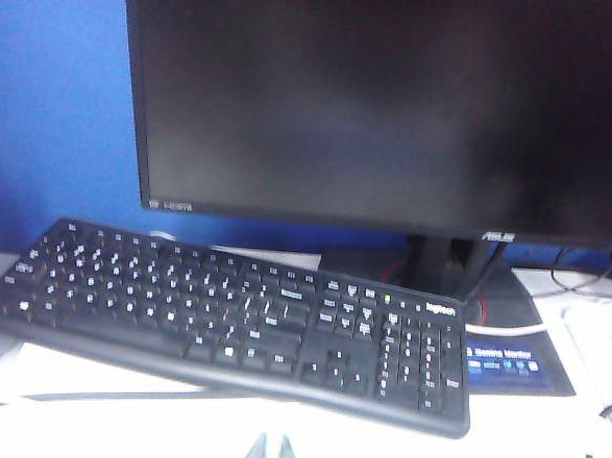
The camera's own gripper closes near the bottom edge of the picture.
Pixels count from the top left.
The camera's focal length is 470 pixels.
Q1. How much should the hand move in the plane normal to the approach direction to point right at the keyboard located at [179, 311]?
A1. 12.4 centimeters left, 18.4 centimeters down

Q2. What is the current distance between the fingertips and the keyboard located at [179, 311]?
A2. 36.7 centimeters

